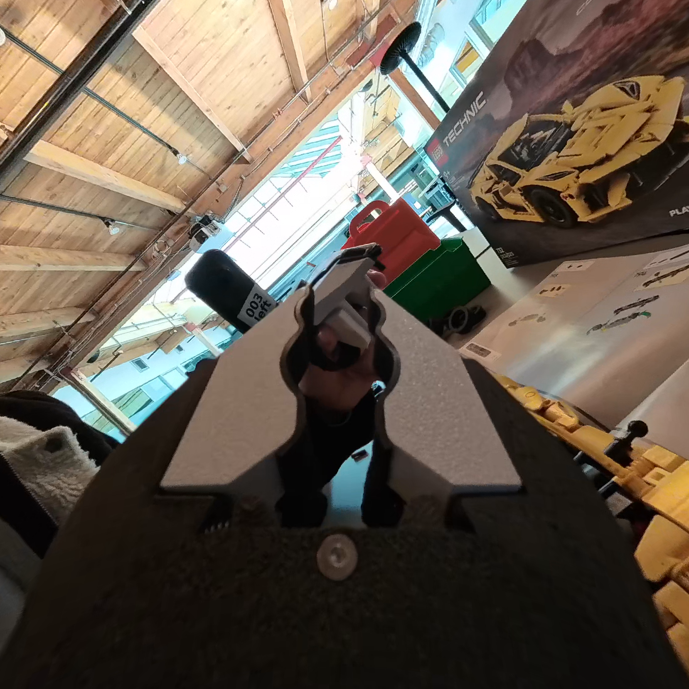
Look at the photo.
Does point column 623, row 291 appear deeper in the image than the wooden ceiling @ column 139, row 79?
1. Yes
2. No
=> 2. No
How far does point column 578, row 74 lie from the point of view of this shot?
1. 1.0 ft
2. 0.4 ft
3. 0.6 ft
4. 0.2 ft
=> 1. 1.0 ft
Which one's further back, point column 674, row 159 or point column 104, row 140?
1. point column 104, row 140
2. point column 674, row 159
=> 1. point column 104, row 140
Which of the two, point column 660, row 354 or point column 6, row 103, is further from the camera?
1. point column 6, row 103
2. point column 660, row 354
=> 1. point column 6, row 103
What depth would a depth sensor at the camera report for point column 50, row 143?
1. 14.2 ft
2. 21.9 ft
3. 9.2 ft
=> 3. 9.2 ft
Judging from the image, how far is the wooden ceiling @ column 139, row 79 from point column 578, row 74?
1. 13.1 ft
2. 106.9 ft
3. 53.1 ft
4. 26.4 ft
=> 1. 13.1 ft
